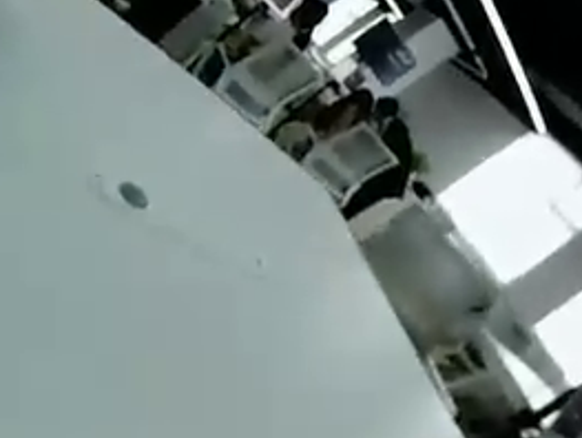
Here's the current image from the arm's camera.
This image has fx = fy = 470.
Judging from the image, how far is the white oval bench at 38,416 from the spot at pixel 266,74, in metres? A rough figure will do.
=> 2.5 metres
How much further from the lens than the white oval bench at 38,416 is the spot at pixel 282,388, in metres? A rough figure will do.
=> 0.2 metres
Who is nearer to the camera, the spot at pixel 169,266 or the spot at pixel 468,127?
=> the spot at pixel 169,266
